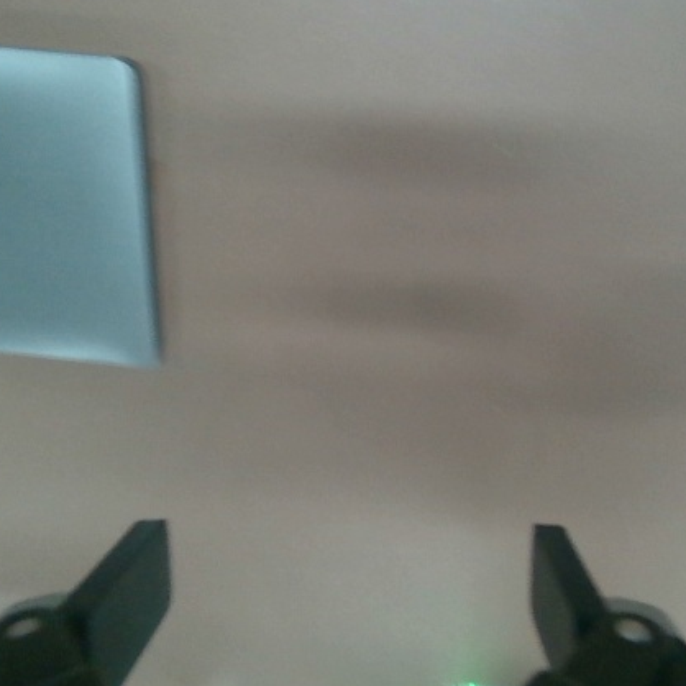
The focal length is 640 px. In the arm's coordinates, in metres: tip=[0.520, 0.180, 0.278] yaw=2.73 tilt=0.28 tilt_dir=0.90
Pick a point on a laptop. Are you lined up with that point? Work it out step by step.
Laptop: pixel (2, 192)
Going straight down, the gripper lands at: (408, 242)
Gap right in the image: about -0.268 m
Gap up in the image: about 0.036 m
Image right, in the arm's axes = (cos(yaw), sin(yaw)) = (cos(2.73), sin(2.73)) = (-0.916, 0.400)
Image up, in the arm's axes = (-sin(yaw), cos(yaw)) = (-0.400, -0.916)
Move = gap right * image right + gap up * image up = -0.268 * (-0.916, 0.400) + 0.036 * (-0.400, -0.916) = (0.231, -0.140) m
Target = tip + move = (0.520, 0.180) + (0.231, -0.140) = (0.751, 0.040) m
Distance to move = sqrt(0.231^2 + (-0.140)^2) = 0.270 m
Lined up (within 0.02 m)? 0.270 >= 0.02, so no
